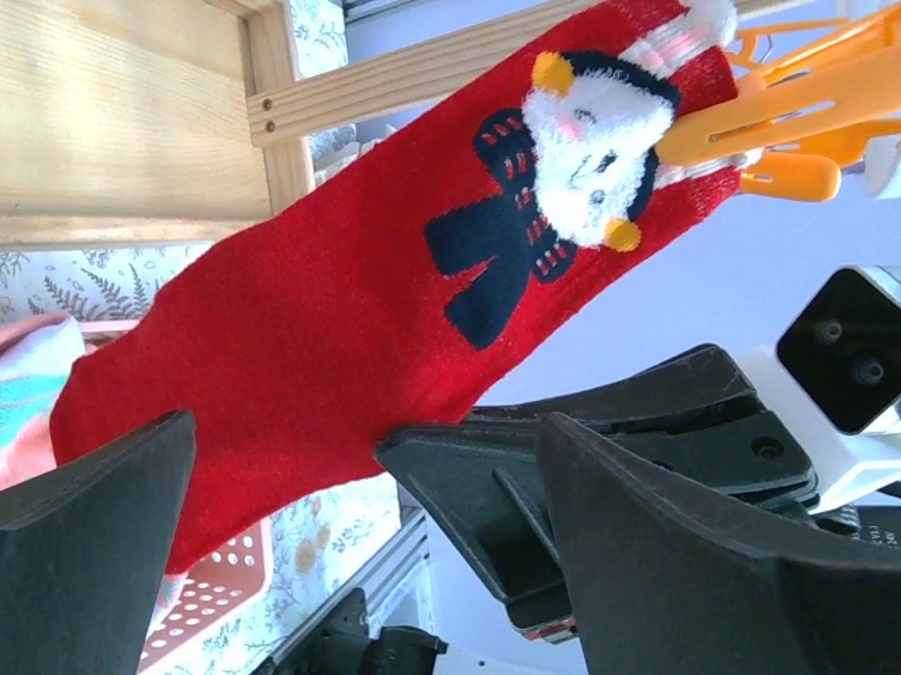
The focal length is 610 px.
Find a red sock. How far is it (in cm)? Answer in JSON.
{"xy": [339, 326], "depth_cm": 16.6}
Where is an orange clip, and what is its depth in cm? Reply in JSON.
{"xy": [791, 176], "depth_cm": 16.3}
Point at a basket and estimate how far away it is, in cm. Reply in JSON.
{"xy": [228, 580], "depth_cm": 46.0}
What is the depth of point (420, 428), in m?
0.17
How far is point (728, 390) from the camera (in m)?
0.19
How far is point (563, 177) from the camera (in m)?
0.16
